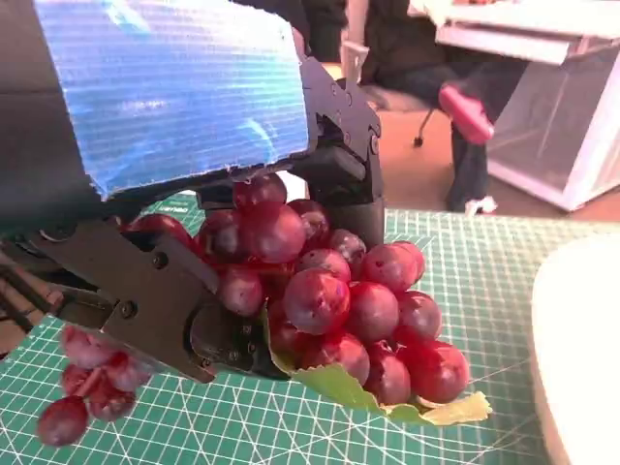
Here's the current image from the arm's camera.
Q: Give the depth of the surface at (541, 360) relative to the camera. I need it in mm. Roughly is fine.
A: About 186 millimetres
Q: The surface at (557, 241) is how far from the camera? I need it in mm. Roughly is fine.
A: About 331 millimetres
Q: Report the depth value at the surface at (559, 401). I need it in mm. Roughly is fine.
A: About 170 millimetres
